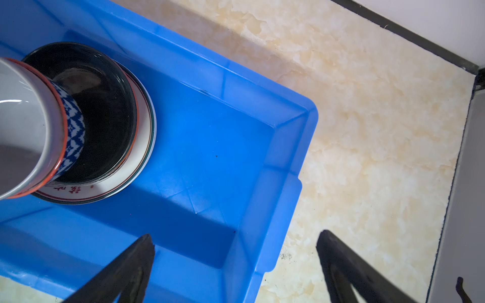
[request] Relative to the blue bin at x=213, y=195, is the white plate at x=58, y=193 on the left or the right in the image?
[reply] Left
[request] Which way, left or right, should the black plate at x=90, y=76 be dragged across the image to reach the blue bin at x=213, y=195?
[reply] Right
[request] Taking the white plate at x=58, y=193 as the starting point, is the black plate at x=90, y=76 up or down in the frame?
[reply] Up
